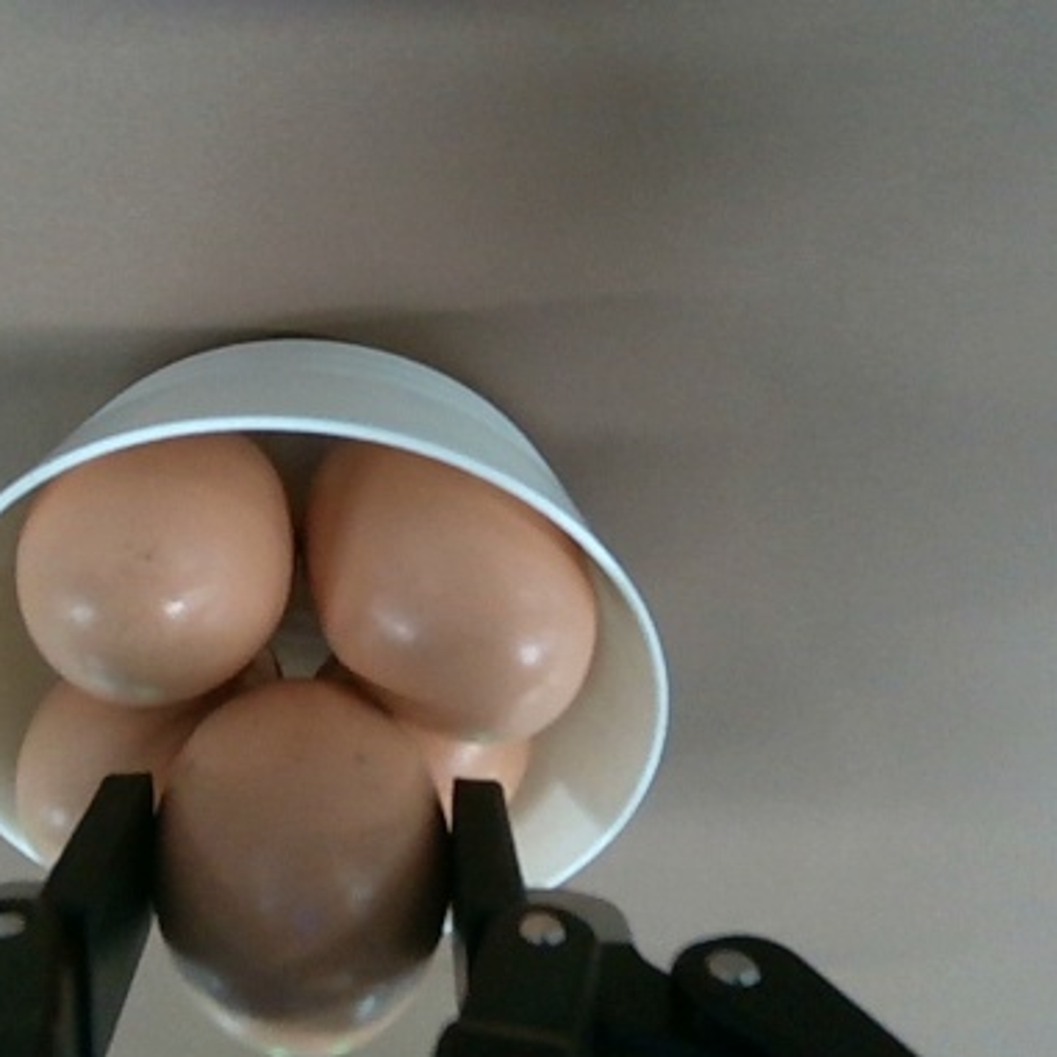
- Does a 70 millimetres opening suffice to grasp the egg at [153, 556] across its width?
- Yes.
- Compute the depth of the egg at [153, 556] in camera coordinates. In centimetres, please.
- Around 15.3 centimetres.
